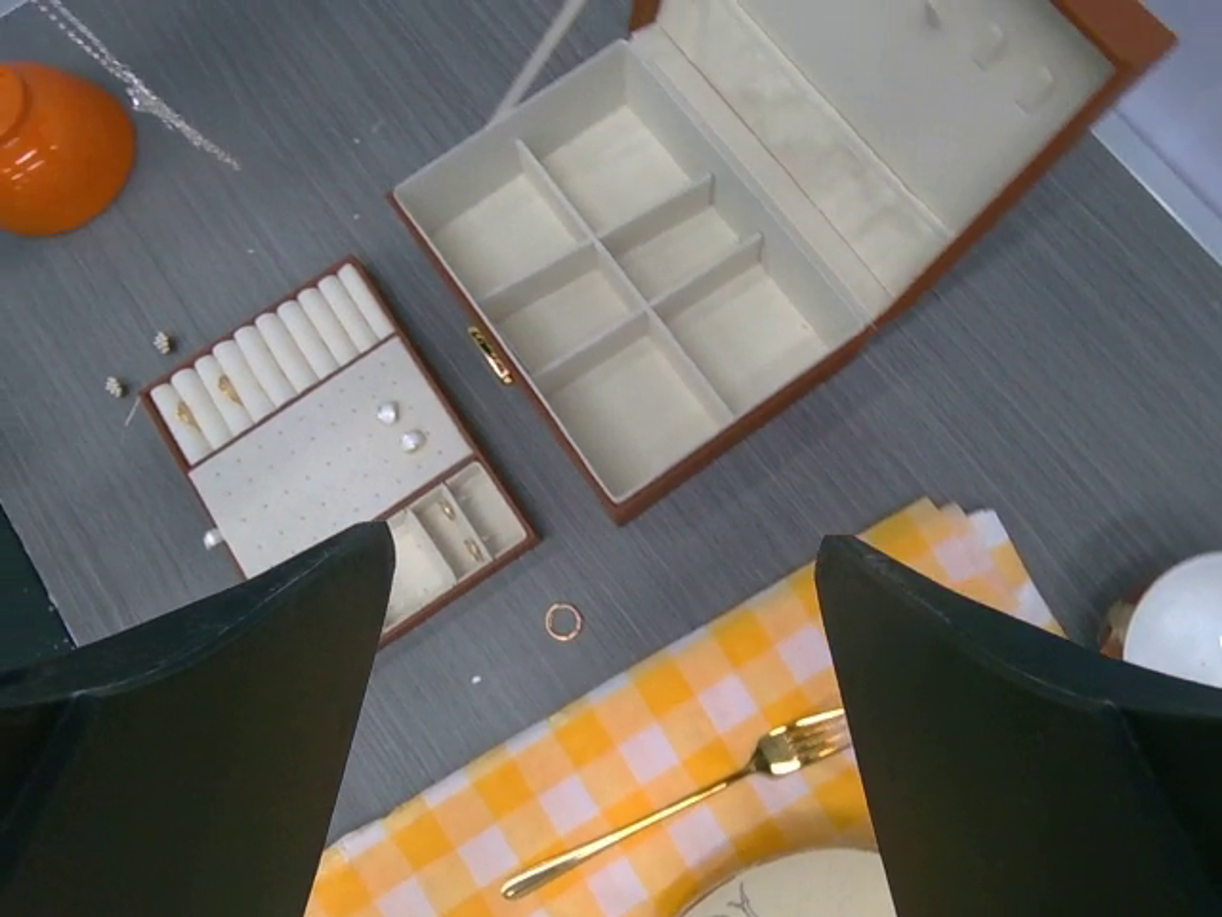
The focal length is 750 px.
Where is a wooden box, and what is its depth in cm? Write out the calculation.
Location: (308, 428)
Opposite edges: (220, 545), (446, 399)
Apparent size = √((446 - 220)² + (545 - 399)²) = 269 px
Real size ≈ 15.5 cm
Depth = focal length · real size / apparent size = 750 · 15.5 / 269 = 43.2 cm
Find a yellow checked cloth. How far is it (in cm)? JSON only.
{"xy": [673, 725], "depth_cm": 41.6}
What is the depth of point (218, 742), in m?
0.086
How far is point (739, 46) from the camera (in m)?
0.392
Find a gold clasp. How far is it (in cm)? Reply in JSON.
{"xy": [478, 335], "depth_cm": 41.1}
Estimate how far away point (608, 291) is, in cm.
46.6
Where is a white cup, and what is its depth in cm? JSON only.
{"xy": [1173, 635], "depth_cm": 40.6}
